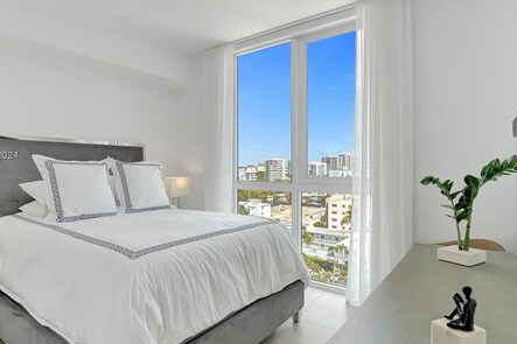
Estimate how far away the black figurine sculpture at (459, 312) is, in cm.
82.6
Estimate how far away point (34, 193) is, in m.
2.861
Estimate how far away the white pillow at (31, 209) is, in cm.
278.1
